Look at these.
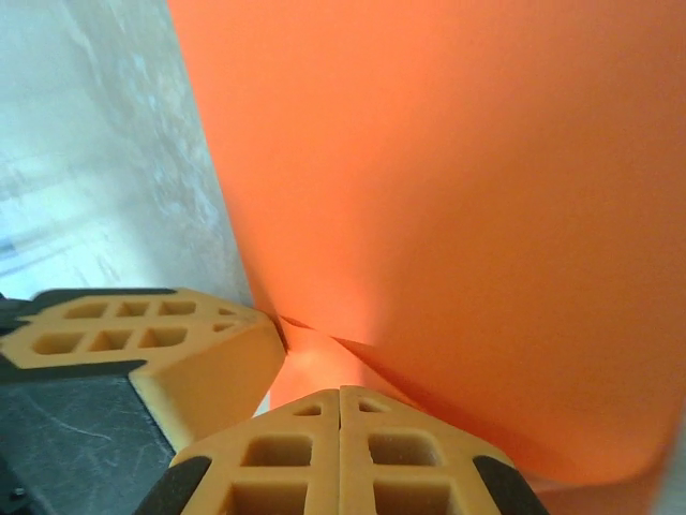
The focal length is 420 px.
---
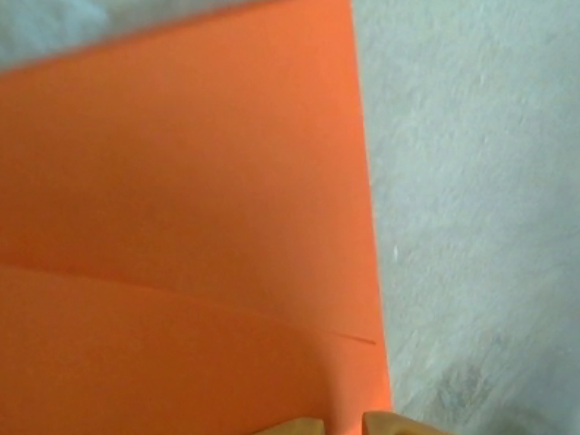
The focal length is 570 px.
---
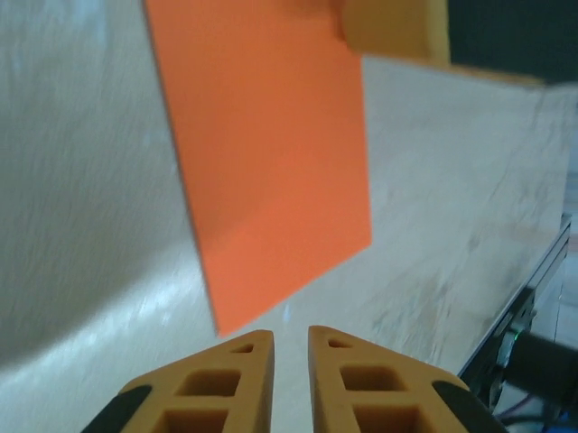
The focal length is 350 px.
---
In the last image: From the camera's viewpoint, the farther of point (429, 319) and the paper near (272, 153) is point (429, 319).
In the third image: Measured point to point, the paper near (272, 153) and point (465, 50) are 7.1 cm apart.
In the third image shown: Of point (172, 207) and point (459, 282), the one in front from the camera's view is point (172, 207).
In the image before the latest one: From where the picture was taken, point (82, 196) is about 5.7 cm away.
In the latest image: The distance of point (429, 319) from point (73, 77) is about 26.4 cm.
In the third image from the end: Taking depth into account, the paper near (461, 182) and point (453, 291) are 1.9 cm apart.
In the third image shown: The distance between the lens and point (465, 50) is 9.2 cm.
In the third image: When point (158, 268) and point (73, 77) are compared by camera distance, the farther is point (158, 268).
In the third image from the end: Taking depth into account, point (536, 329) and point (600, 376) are 1.0 cm apart.
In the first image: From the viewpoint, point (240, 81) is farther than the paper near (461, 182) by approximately 2.5 cm.
